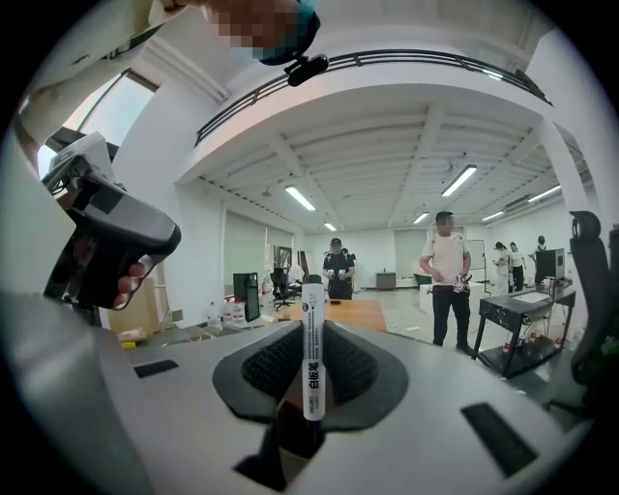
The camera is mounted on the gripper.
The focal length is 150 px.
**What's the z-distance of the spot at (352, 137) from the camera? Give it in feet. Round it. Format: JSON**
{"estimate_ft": 6}

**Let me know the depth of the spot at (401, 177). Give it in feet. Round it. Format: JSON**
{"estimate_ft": 8}

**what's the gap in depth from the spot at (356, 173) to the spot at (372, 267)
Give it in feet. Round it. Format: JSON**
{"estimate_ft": 9}

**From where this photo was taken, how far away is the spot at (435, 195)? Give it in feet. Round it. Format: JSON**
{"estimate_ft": 10}

